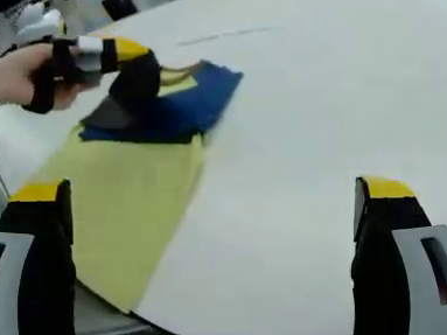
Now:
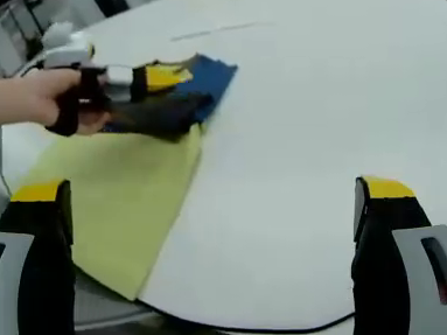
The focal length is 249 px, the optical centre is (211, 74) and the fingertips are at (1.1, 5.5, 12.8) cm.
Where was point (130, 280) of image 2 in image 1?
[127, 292]
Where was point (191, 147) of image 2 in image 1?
[194, 158]
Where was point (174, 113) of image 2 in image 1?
[176, 121]
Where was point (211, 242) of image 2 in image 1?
[212, 256]
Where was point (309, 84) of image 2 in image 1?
[317, 92]
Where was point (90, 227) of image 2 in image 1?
[89, 234]
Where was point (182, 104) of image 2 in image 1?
[185, 112]
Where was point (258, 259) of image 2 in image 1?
[259, 275]
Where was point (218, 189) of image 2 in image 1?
[220, 202]
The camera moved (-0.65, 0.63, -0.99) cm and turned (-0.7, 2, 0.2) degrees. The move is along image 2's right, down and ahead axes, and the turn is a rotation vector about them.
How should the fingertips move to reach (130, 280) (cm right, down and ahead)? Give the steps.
Match in image 1: (127, 292)
Lens distortion: too large to triangulate
Estimated depth ≈ 17.3 cm
Right of the camera ≈ -8.1 cm
Down from the camera ≈ 20.6 cm
From the fingertips = (right, down, depth) - fingertips = (-8.1, 20.6, 17.3) - (1.1, 5.5, 12.8) = (-9.2, 15.1, 4.5) cm
Is that point where the fingertips would close? no
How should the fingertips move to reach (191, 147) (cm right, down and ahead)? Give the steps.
Match in image 1: (194, 158)
Lens distortion: small
With the camera's turn undone = (194, 158) rotated by (0.7, -2, -0.2) degrees = (186, 155)
Shift in y = 155 - 147 = 8 px, too small to triangulate
Estimated depth ≈ 30.7 cm
Right of the camera ≈ -2.5 cm
Down from the camera ≈ 9.3 cm
From the fingertips = (right, down, depth) - fingertips = (-2.5, 9.3, 30.7) - (1.1, 5.5, 12.8) = (-3.6, 3.8, 17.9) cm
Is that point where the fingertips would close? no
